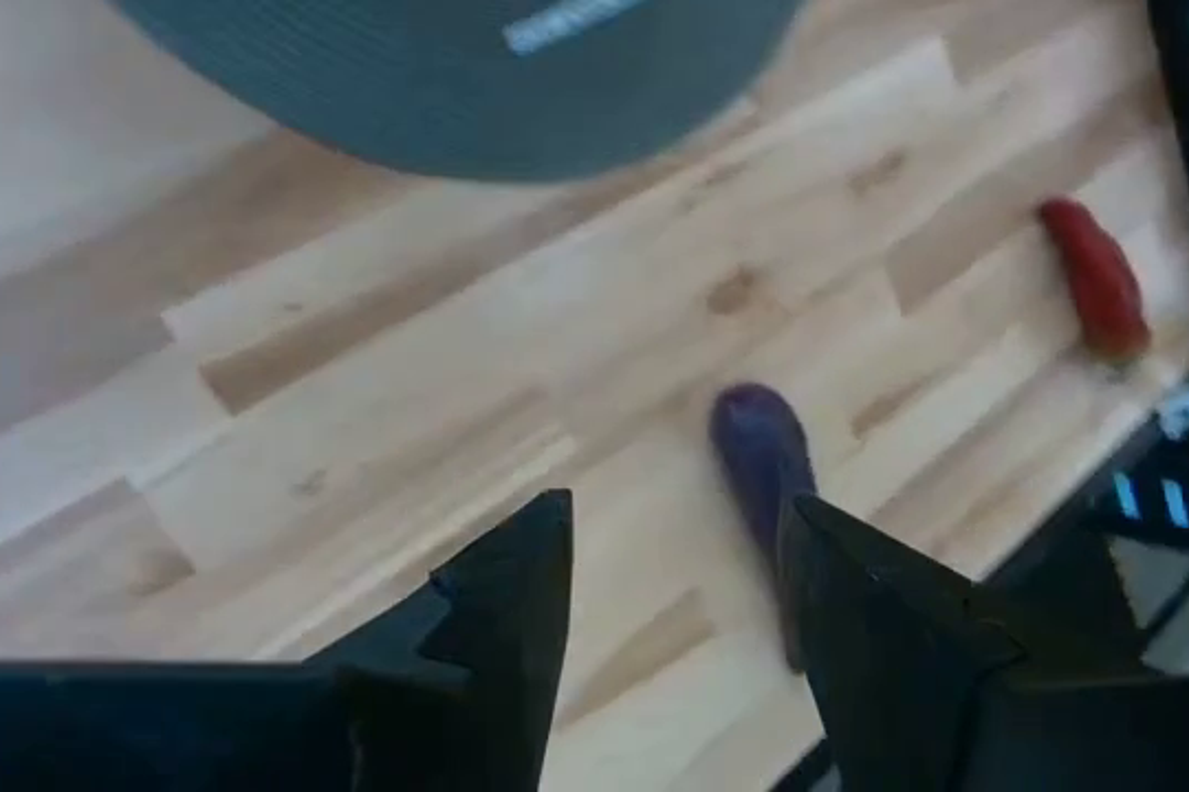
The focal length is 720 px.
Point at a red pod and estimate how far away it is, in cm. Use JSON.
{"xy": [1106, 289], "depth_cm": 45.6}
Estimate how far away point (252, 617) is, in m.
0.278
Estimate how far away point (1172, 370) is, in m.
0.543
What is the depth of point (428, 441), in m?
0.303
